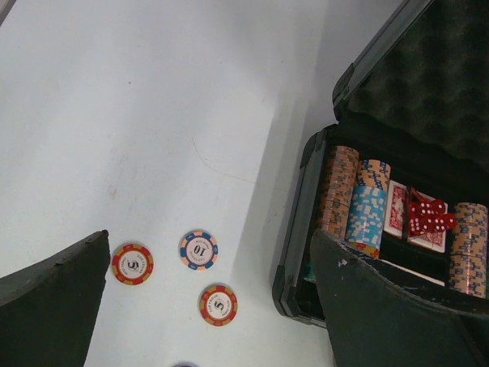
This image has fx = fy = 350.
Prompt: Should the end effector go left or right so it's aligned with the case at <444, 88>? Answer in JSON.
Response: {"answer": "right"}

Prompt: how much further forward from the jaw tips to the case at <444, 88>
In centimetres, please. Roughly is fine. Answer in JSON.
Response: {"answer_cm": 23}

